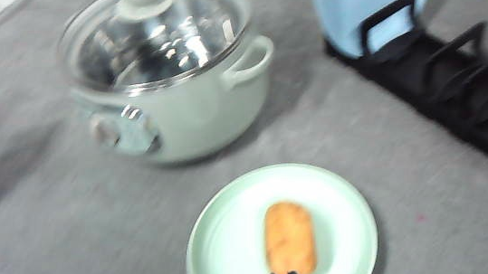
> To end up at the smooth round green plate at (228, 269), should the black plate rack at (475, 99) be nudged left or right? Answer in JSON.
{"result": "left"}
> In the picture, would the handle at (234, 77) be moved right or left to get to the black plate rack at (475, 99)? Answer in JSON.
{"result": "right"}
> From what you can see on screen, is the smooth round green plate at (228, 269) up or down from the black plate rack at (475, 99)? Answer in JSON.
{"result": "down"}
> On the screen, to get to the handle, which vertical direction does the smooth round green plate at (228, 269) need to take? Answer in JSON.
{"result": "up"}
